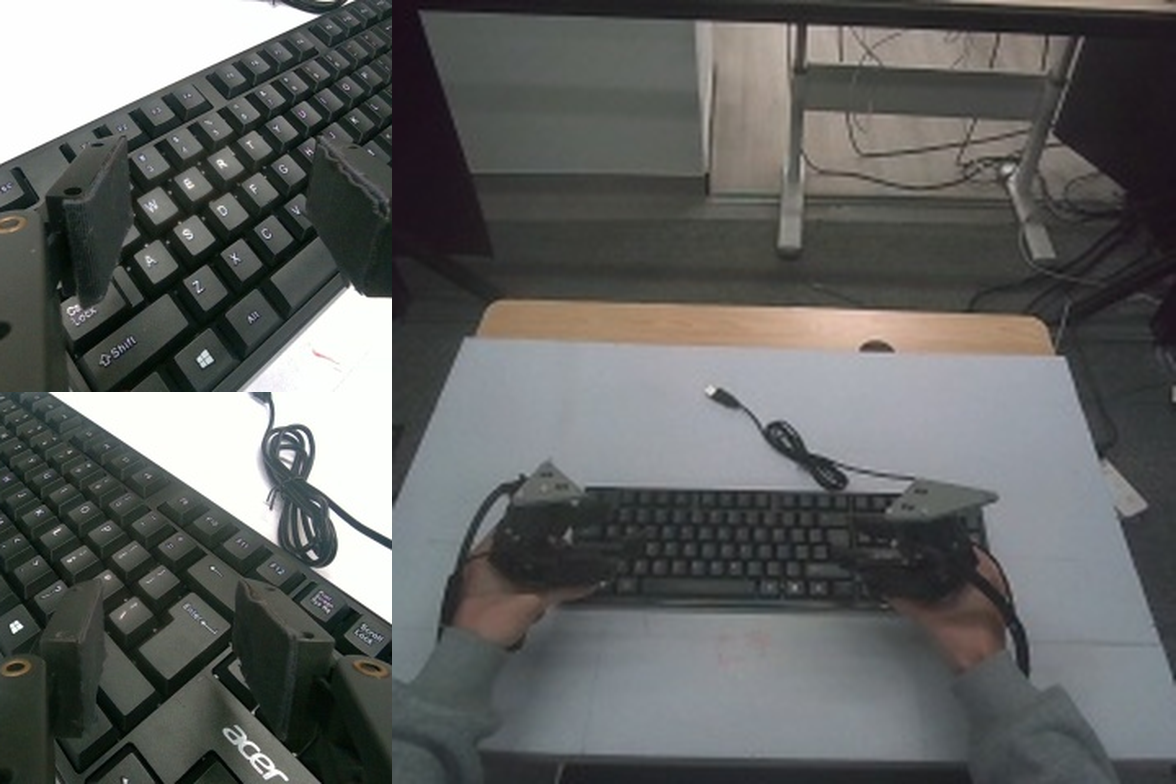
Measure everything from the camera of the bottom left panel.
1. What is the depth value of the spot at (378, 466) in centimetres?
24.4
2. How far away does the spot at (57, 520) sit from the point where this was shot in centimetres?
16.9
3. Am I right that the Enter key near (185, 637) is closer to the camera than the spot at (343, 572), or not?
Yes
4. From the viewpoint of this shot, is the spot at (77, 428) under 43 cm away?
Yes
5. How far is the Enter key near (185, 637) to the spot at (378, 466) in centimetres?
18.7
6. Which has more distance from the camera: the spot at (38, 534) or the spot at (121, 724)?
spot at (38, 534)
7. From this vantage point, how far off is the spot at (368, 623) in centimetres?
14.4
